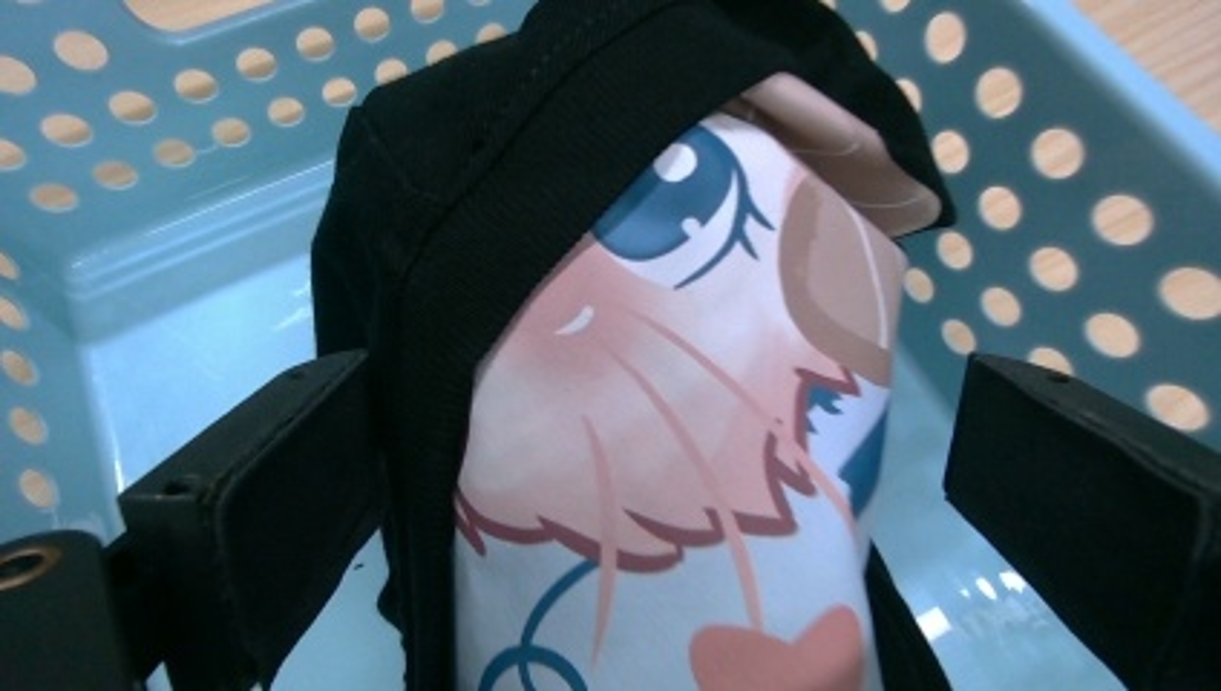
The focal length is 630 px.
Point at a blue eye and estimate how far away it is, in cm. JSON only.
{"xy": [672, 228], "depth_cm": 7.7}
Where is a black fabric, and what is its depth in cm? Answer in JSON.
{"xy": [493, 148], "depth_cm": 8.2}
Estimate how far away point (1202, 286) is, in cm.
9.5
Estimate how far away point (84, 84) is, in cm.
13.9
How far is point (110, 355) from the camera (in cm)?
16.1
